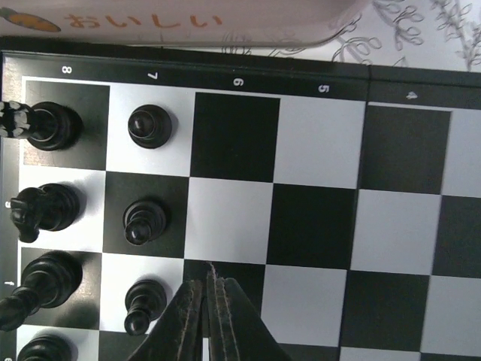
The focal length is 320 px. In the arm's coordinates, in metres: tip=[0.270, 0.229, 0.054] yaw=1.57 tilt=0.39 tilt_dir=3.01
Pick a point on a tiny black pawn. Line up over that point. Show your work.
Tiny black pawn: at (145, 297)
Going straight down, the gripper lands at: (209, 267)
Offset right in the image ≈ -0.024 m
Offset up in the image ≈ -0.008 m
Image right, in the arm's axes = (cos(yaw), sin(yaw)) = (cos(1.57), sin(1.57)) = (0.001, 1.000)
Image up, in the arm's axes = (-sin(yaw), cos(yaw)) = (-1.000, 0.001)
Move = offset right * image right + offset up * image up = -0.024 * (0.001, 1.000) + (-0.008) * (-1.000, 0.001) = (0.008, -0.024) m
Target = tip + move = (0.270, 0.229) + (0.008, -0.024) = (0.278, 0.205) m
Distance to move = sqrt(0.008^2 + (-0.024)^2) = 0.025 m
Already lined up (within 0.02 m)? 0.025 >= 0.02, so no
